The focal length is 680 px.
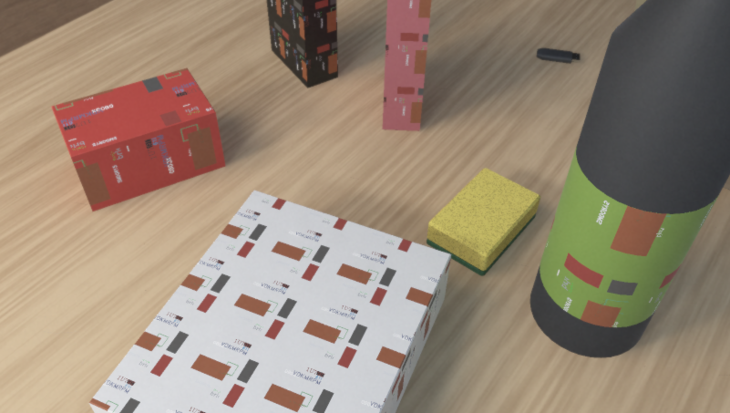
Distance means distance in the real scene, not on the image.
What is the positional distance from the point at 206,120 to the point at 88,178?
10.9 centimetres

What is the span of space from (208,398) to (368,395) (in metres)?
0.098

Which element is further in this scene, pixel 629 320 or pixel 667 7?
pixel 629 320

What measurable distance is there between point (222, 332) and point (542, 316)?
23.6cm

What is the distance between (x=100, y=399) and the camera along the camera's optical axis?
41.5 cm

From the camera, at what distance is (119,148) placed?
0.571 meters

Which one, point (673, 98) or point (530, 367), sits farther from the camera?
point (530, 367)

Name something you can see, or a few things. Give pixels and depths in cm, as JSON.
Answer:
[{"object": "sponge", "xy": [482, 221], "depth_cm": 56.1}, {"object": "plug", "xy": [558, 56], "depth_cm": 76.6}, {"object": "box", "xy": [140, 137], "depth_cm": 57.4}]

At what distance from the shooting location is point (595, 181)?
40.6 centimetres

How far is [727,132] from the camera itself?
35.1 cm

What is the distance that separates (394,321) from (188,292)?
144mm

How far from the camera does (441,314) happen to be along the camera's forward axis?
20.86 inches

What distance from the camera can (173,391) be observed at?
41.9 centimetres

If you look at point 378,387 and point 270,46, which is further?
point 270,46

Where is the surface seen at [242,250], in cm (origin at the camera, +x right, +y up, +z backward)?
(-8.9, -3.2, -49.8)

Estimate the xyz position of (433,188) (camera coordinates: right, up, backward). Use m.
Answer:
(0.063, 0.017, -0.627)

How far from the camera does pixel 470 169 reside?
64.5 centimetres

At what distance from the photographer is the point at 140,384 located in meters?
0.422
